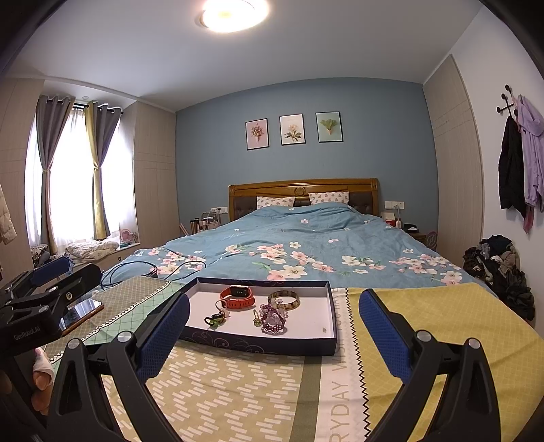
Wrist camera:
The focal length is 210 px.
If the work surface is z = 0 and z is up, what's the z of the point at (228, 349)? 0.0cm
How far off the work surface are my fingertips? 14.7cm
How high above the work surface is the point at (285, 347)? 1.5cm
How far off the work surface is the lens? 20.9cm
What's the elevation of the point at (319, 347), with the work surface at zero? 1.6cm
